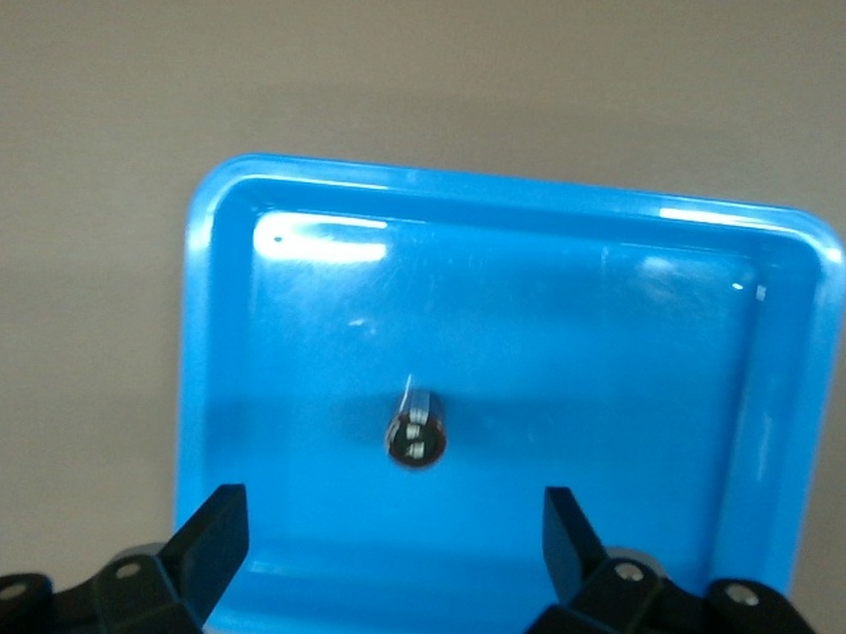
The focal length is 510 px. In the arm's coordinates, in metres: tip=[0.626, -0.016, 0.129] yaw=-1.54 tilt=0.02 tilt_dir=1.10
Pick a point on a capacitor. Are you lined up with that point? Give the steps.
Capacitor: pixel (417, 433)
Where the gripper would land: (408, 436)
Error right in the picture: about 0.004 m
Error up in the picture: about 0.001 m
Picture right, in the arm's axes = (cos(yaw), sin(yaw)) = (cos(-1.54), sin(-1.54)) = (0.031, -1.000)
Picture up, in the arm's axes = (-sin(yaw), cos(yaw)) = (1.000, 0.031)
Move = error right * picture right + error up * picture up = 0.004 * (0.031, -1.000) + 0.001 * (1.000, 0.031) = (0.001, -0.004) m
New position = tip + move = (0.626, -0.016) + (0.001, -0.004) = (0.627, -0.020) m
Length of the move = sqrt(0.001^2 + (-0.004)^2) = 0.004 m
Lined up (within 0.02 m)? 0.004 < 0.02, so yes
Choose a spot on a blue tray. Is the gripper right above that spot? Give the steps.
Blue tray: pixel (740, 436)
Where the gripper would land: (408, 436)
Error right in the picture: about 0.188 m
Error up in the picture: about -0.018 m
Picture right, in the arm's axes = (cos(yaw), sin(yaw)) = (cos(-1.54), sin(-1.54)) = (0.031, -1.000)
Picture up, in the arm's axes = (-sin(yaw), cos(yaw)) = (1.000, 0.031)
Move = error right * picture right + error up * picture up = 0.188 * (0.031, -1.000) + (-0.018) * (1.000, 0.031) = (-0.012, -0.189) m
New position = tip + move = (0.626, -0.016) + (-0.012, -0.189) = (0.614, -0.205) m
Length of the move = sqrt((-0.012)^2 + (-0.189)^2) = 0.189 m
Lined up (within 0.02 m)? 0.189 >= 0.02, so no
